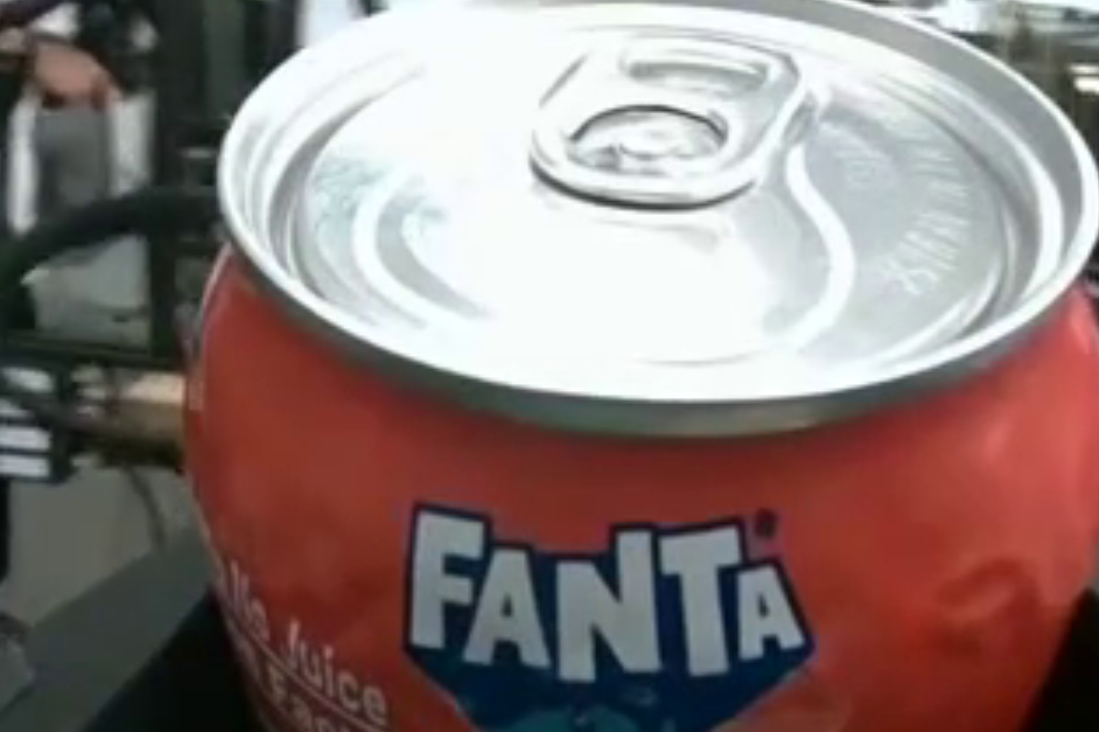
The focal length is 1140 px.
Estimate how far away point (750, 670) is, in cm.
6.2
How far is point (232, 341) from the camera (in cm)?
6.8
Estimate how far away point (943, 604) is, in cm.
6.4
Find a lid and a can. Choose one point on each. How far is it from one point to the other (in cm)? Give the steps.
Lid: at (666, 204), depth ≈ 6.9 cm
Can: at (652, 401), depth ≈ 5.5 cm
Gap across the image ≈ 1.2 cm
Depth gap = 6.9 - 5.5 = 1.4 cm
Straight-line distance = sqrt(gap across the image^2 + depth gap^2) = sqrt(1.2^2 + 1.4^2) = 1.8 cm
